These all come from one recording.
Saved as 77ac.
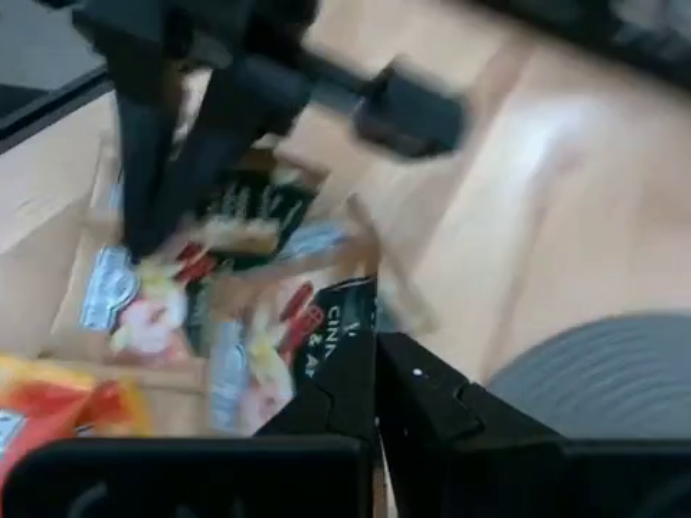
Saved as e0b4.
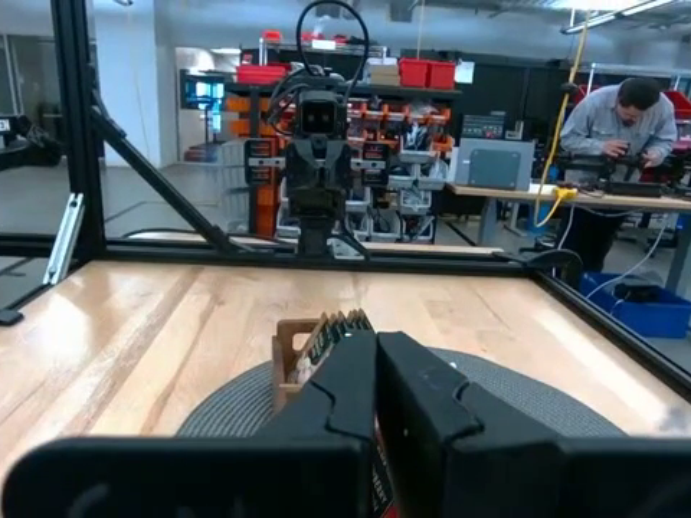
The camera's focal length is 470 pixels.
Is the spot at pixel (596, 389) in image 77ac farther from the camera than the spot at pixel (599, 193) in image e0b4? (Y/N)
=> N
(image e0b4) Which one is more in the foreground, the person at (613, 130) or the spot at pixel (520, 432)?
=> the spot at pixel (520, 432)
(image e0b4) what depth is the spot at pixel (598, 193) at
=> roughly 227.7 centimetres
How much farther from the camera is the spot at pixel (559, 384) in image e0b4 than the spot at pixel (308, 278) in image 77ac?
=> 28.4 centimetres
